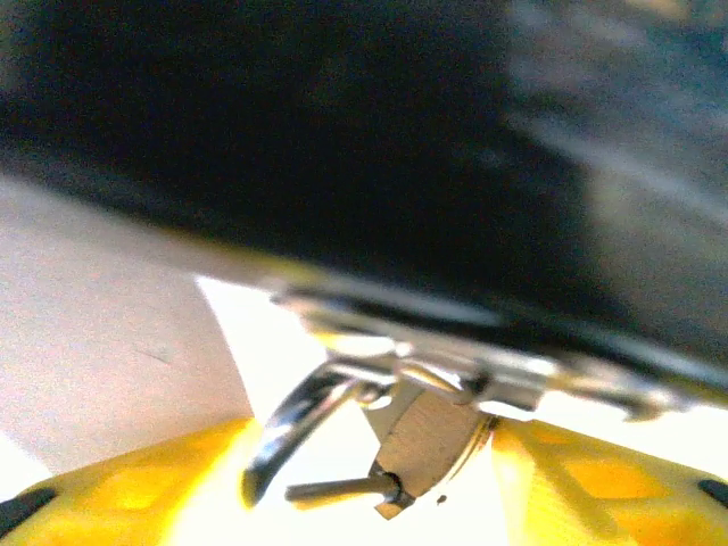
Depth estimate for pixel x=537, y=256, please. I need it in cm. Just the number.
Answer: 11.5
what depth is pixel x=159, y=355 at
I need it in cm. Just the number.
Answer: 9.1
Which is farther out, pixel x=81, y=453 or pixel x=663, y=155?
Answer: pixel x=663, y=155
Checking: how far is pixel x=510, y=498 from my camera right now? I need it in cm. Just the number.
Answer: 7.9
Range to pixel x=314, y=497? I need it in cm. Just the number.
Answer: 9.6
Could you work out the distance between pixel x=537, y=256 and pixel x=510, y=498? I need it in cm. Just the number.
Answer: 6.0
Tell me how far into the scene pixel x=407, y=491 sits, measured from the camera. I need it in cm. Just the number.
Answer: 9.8
